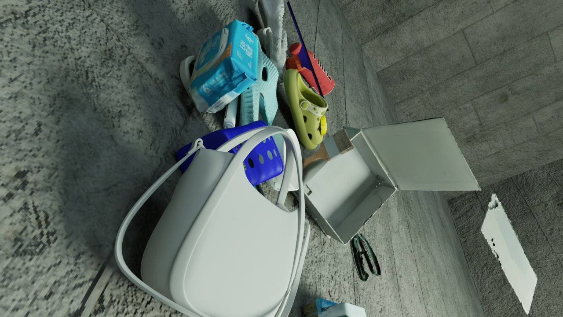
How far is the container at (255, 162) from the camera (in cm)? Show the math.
Edge pixels: (180, 171), (277, 148)
Actual span: about 13.1 cm
Apparent span = sqrt((277 - 180)^2 + (171 - 148)^2) = 100 px
Focal length: about 400 px
Depth = focal length * actual span / apparent span = 400 * 13.1 / 100 = 52.4 cm
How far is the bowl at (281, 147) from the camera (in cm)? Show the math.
Edge pixels: (284, 129), (278, 190)
Actual span: about 10.4 cm
Apparent span = sqrt((284 - 278)^2 + (190 - 129)^2) = 61 px
Depth = focal length * actual span / apparent span = 400 * 10.4 / 61 = 68.2 cm
